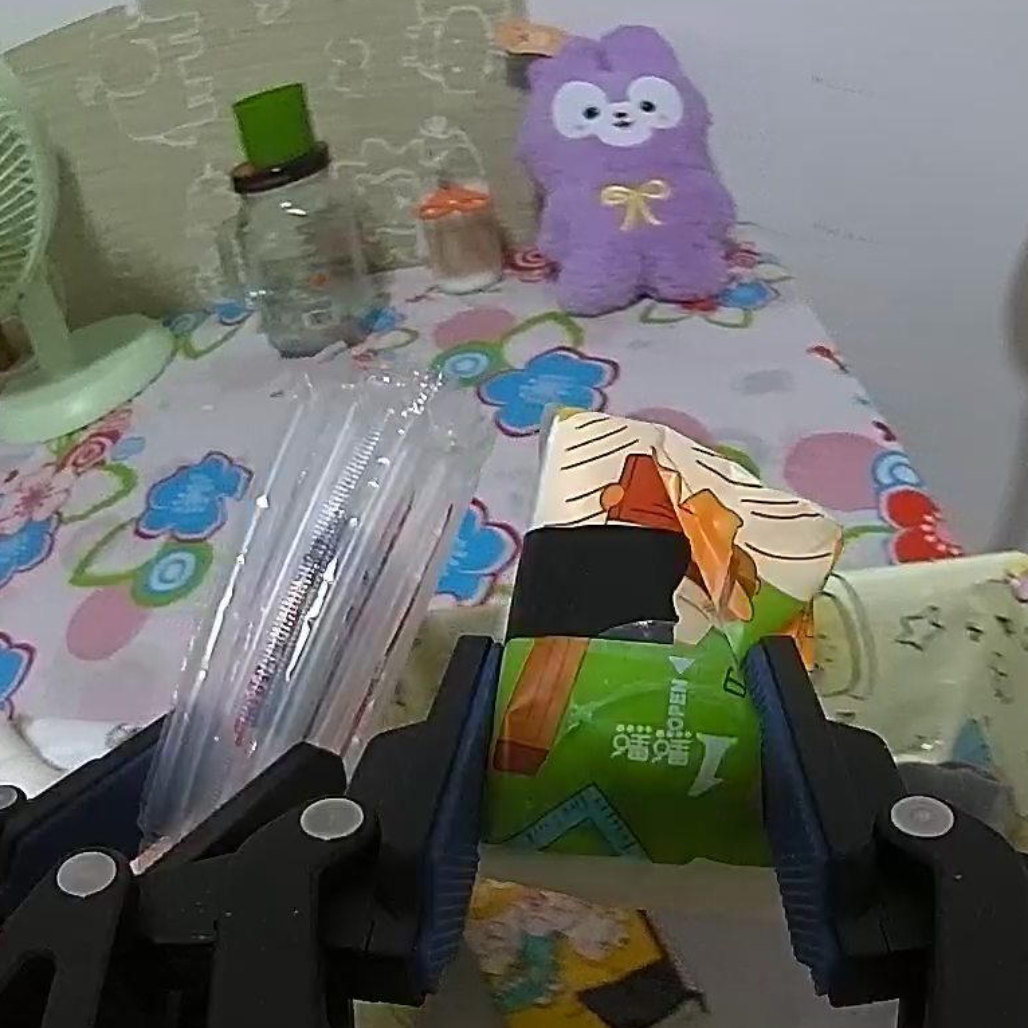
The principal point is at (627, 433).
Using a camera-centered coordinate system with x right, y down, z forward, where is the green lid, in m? (-0.226, -0.219, 0.474)
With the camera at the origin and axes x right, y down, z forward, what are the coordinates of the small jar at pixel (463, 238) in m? (-0.118, -0.158, 0.587)
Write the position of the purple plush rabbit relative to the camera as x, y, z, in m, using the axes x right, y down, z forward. (-0.008, -0.215, 0.532)
